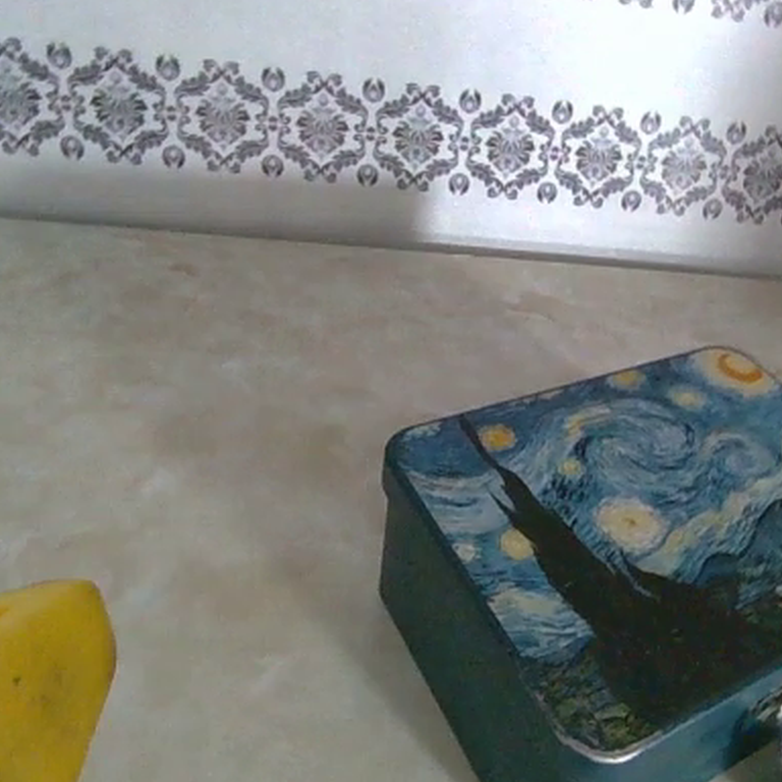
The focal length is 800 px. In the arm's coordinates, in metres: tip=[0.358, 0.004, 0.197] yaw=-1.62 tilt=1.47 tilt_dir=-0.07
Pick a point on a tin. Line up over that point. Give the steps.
Tin: pixel (658, 552)
Spot straight below the gripper: below the picture
Error right in the picture: about 0.067 m
Error up in the picture: about 0.115 m
Picture right, in the arm's axes = (cos(yaw), sin(yaw)) = (cos(-1.62), sin(-1.62)) = (-0.049, -0.999)
Picture up, in the arm's axes = (-sin(yaw), cos(yaw)) = (0.999, -0.049)
Move = error right * picture right + error up * picture up = 0.067 * (-0.049, -0.999) + 0.115 * (0.999, -0.049) = (0.112, -0.073) m
New position = tip + move = (0.358, 0.004) + (0.112, -0.073) = (0.470, -0.069) m
Distance to move = sqrt(0.112^2 + (-0.073)^2) = 0.134 m
Lined up already (within 0.02 m)? 0.134 >= 0.02, so no
